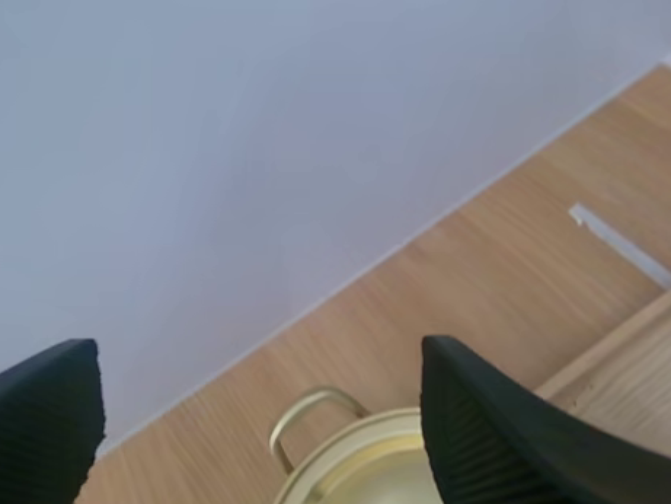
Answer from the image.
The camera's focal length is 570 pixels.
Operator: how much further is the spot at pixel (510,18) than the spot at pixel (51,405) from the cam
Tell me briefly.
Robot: About 248mm further away.
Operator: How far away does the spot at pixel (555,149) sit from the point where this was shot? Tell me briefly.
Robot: 459mm from the camera.
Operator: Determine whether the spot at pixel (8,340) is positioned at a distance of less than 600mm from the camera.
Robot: Yep.
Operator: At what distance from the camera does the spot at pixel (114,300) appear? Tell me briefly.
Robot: I'd estimate 325mm.
